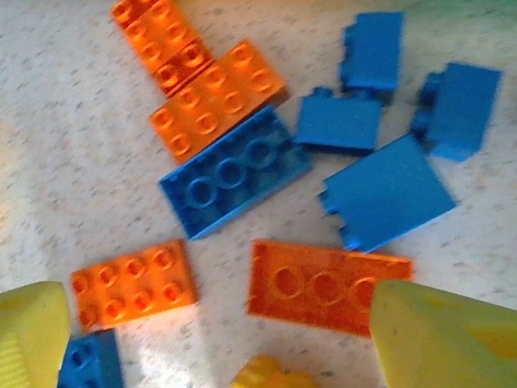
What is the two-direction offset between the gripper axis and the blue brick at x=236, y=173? right by 0.009 metres / down by 0.025 metres
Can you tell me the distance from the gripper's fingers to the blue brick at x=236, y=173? around 0.103 metres
